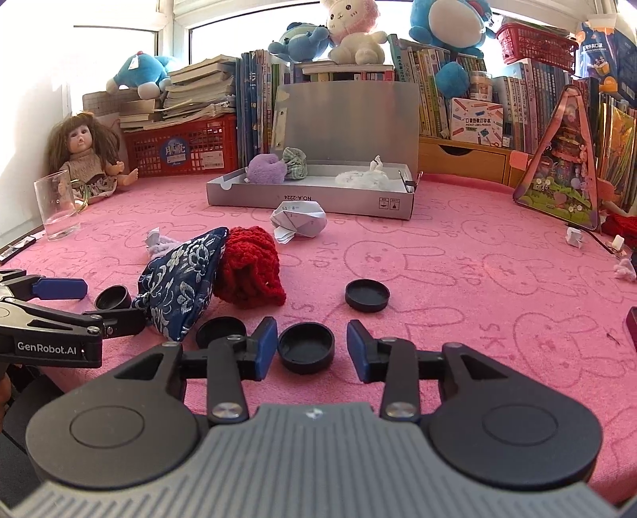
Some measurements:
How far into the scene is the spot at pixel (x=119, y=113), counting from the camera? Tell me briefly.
Around 66.7 centimeters.
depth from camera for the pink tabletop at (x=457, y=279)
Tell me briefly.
Depth: 24.3 centimeters.
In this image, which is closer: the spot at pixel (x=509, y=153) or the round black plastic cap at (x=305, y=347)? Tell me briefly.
The round black plastic cap at (x=305, y=347) sits closer.
